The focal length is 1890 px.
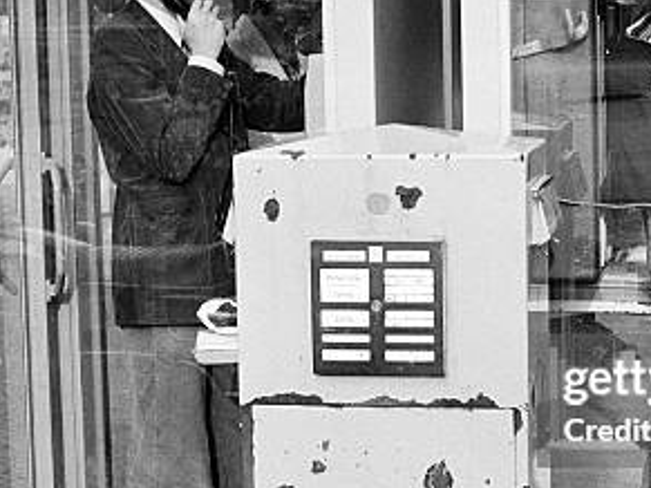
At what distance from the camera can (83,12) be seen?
182 inches

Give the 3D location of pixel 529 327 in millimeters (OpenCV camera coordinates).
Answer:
(308, 127, 2844)

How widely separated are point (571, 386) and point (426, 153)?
1.38 m

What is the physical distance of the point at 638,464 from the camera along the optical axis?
13.3 feet

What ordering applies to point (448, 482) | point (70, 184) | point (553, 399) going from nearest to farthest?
point (448, 482) < point (553, 399) < point (70, 184)

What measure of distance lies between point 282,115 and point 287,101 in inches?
1.5

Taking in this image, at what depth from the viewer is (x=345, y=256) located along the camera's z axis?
9.05 ft

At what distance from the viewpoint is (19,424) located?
4784 mm

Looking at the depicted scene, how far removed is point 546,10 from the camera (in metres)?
4.09

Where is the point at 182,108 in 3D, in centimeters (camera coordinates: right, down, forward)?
(-32, -31, 429)

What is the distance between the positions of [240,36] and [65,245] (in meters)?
0.79

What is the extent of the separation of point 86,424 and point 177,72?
3.56 feet

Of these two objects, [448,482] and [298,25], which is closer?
[448,482]

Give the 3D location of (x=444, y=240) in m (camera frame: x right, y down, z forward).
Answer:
(0.17, 0.00, 2.74)

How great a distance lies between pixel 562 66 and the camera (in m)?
4.09

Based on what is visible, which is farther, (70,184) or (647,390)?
(70,184)

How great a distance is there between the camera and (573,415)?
400 centimetres

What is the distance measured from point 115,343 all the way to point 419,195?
2.20 metres

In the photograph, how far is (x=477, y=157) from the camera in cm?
272

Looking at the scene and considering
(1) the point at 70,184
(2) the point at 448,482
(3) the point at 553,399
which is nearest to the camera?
(2) the point at 448,482

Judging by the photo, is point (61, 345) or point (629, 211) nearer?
point (629, 211)

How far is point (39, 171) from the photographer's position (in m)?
4.71

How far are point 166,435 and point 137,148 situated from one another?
0.68m
